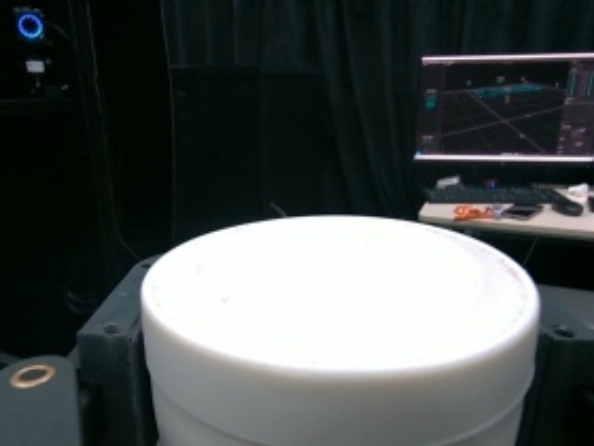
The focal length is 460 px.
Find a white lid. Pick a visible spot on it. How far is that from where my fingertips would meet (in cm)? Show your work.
Where the fingertips would meet: pixel (311, 281), depth: about 11.2 cm
White lid: pixel (340, 309), depth: about 6.6 cm
Forward = object depth - fingertip depth = 6.6 - 11.2 = -4.6 cm
Right of the fingertips: about 0.1 cm
Down from the fingertips: about 0.1 cm
Distance = sqrt(forward^2 + right^2 + down^2) = sqrt((-4.6)^2 + 0.1^2 + 0.1^2) = 4.6 cm
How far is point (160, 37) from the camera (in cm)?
145.5
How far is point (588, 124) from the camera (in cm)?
150.9
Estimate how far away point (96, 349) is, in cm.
7.3
